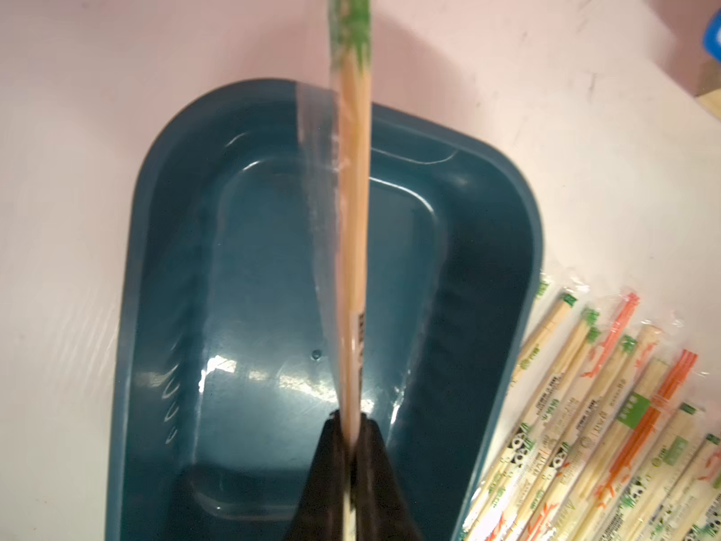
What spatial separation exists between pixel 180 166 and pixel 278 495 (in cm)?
20.0

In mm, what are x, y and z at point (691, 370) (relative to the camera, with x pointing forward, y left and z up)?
(283, -292, -83)

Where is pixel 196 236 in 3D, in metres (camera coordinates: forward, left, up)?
(0.148, 0.083, 0.016)

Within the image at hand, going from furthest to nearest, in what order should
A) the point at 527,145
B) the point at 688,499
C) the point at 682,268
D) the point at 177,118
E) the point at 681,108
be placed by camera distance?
1. the point at 688,499
2. the point at 682,268
3. the point at 681,108
4. the point at 527,145
5. the point at 177,118

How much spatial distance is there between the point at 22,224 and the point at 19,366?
70mm

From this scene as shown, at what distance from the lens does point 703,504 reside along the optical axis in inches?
12.98

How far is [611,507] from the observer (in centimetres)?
29.2

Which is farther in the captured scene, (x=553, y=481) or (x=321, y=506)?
(x=553, y=481)

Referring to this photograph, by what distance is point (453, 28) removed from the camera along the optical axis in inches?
6.62

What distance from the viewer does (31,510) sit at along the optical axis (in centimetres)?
16.6

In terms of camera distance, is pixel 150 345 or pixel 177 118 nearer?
pixel 177 118

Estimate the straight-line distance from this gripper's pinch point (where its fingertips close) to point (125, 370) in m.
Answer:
0.080

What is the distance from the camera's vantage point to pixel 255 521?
0.644 feet

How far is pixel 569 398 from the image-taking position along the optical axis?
25.0 centimetres

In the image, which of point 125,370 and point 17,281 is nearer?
point 125,370

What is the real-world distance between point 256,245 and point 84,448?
5.84 inches

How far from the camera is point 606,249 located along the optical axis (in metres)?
0.229

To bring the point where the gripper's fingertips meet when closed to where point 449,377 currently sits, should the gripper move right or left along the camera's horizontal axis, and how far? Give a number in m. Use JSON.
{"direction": "right", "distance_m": 0.057}

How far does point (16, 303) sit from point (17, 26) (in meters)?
0.119

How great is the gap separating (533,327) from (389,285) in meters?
0.119

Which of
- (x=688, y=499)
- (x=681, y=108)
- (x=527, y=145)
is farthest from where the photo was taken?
(x=688, y=499)

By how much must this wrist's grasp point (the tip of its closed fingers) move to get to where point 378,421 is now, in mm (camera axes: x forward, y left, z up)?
(117, -17, -49)

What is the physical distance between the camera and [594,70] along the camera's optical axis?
19.5 cm

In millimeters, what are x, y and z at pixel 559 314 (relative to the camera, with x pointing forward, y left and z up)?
(231, -146, -30)

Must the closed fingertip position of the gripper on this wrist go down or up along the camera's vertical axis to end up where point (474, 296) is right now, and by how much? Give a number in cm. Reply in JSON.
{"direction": "up", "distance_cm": 3.6}

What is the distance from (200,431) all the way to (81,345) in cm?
7.9

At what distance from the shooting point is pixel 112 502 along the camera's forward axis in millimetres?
110
